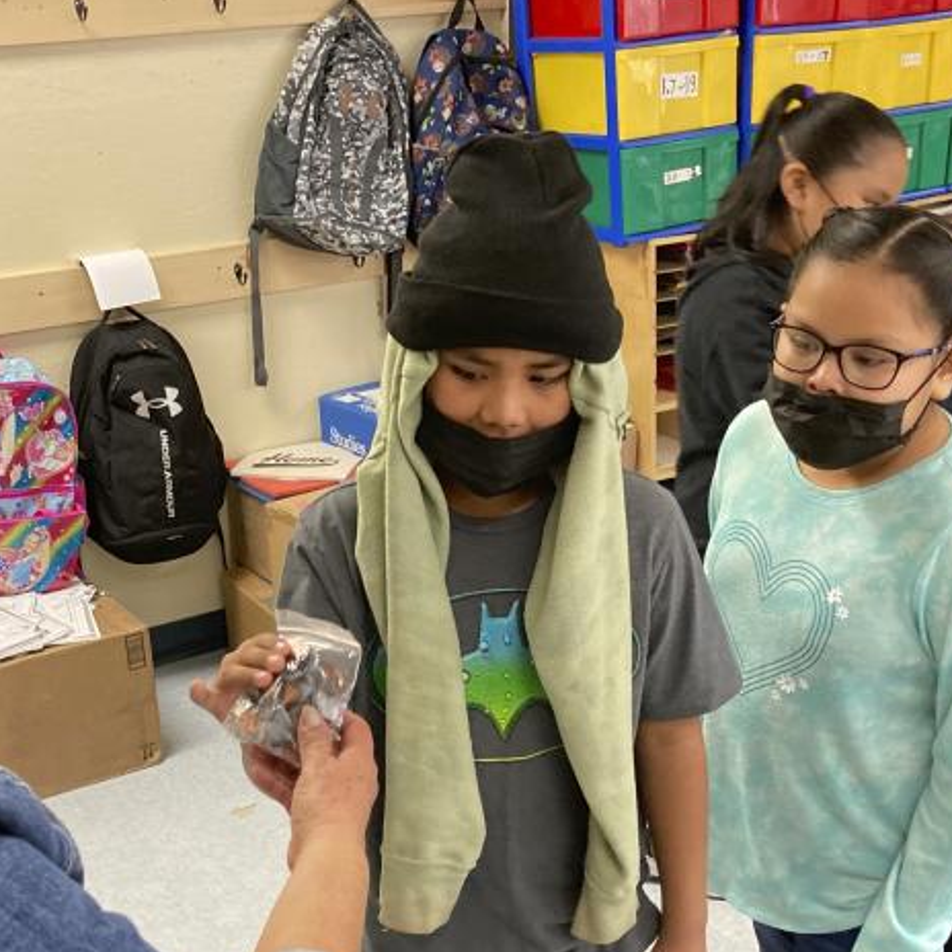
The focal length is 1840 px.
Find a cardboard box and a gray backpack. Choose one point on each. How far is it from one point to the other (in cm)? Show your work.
Cardboard box: pixel (46, 710), depth ≈ 256.2 cm
Gray backpack: pixel (335, 156), depth ≈ 276.3 cm
Offset in the image plane ≈ 92.0 cm
Depth offset = 276.3 - 256.2 = 20.1 cm
Distance = √(offset in the image plane² + depth offset²) = √(92.0² + 20.1²) = 94.2 cm
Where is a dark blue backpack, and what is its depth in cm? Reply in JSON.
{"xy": [458, 103], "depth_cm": 279.5}
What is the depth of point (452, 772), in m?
1.431
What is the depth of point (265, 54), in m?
2.755
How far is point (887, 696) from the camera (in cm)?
148.8
